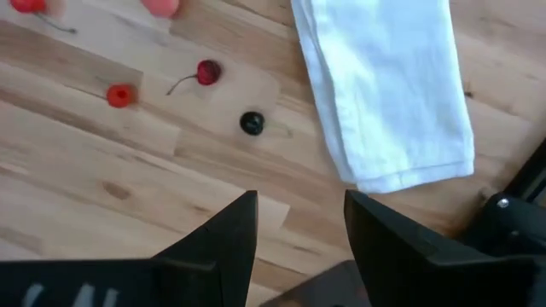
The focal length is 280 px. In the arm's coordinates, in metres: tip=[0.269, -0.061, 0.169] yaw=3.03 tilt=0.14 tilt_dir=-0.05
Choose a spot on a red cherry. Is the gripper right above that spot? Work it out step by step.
Red cherry: at (209, 68)
Spot straight below the gripper: (314, 107)
Offset right in the picture ≈ -0.099 m
Offset up in the picture ≈ 0.037 m
Picture right, in the arm's axes = (cos(yaw), sin(yaw)) = (cos(3.03), sin(3.03)) = (-0.994, 0.111)
Picture up, in the arm's axes = (-sin(yaw), cos(yaw)) = (-0.111, -0.994)
Move = offset right × picture right + offset up × picture up = -0.099 × (-0.994, 0.111) + 0.037 × (-0.111, -0.994) = (0.094, -0.048) m
Goal = tip + move = (0.269, -0.061) + (0.094, -0.048) = (0.363, -0.109) m
Distance to move = √(0.094² + (-0.048)²) = 0.106 m
Lined up (within 0.02 m)? 0.106 ≥ 0.02, so no
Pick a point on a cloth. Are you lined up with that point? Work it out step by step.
Cloth: at (378, 43)
Spot straight below the gripper: (314, 107)
Offset right in the picture ≈ 0.053 m
Offset up in the picture ≈ 0.059 m
Picture right, in the arm's axes = (cos(yaw), sin(yaw)) = (cos(3.03), sin(3.03)) = (-0.994, 0.111)
Picture up, in the arm's axes = (-sin(yaw), cos(yaw)) = (-0.111, -0.994)
Move = offset right × picture right + offset up × picture up = 0.053 × (-0.994, 0.111) + 0.059 × (-0.111, -0.994) = (-0.059, -0.053) m
Goal = tip + move = (0.269, -0.061) + (-0.059, -0.053) = (0.210, -0.114) m
Distance to move = √((-0.059)² + (-0.053)²) = 0.079 m
Lined up (within 0.02 m)? 0.079 ≥ 0.02, so no
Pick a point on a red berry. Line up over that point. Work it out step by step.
Red berry: at (120, 94)
Spot straight below the gripper: (314, 107)
Offset right in the picture ≈ -0.194 m
Offset up in the picture ≈ 0.013 m
Picture right, in the arm's axes = (cos(yaw), sin(yaw)) = (cos(3.03), sin(3.03)) = (-0.994, 0.111)
Picture up, in the arm's axes = (-sin(yaw), cos(yaw)) = (-0.111, -0.994)
Move = offset right × picture right + offset up × picture up = -0.194 × (-0.994, 0.111) + 0.013 × (-0.111, -0.994) = (0.191, -0.034) m
Goal = tip + move = (0.269, -0.061) + (0.191, -0.034) = (0.460, -0.095) m
Distance to move = √(0.191² + (-0.034)²) = 0.194 m
Lined up to begin with (within 0.02 m)? 0.194 ≥ 0.02, so no
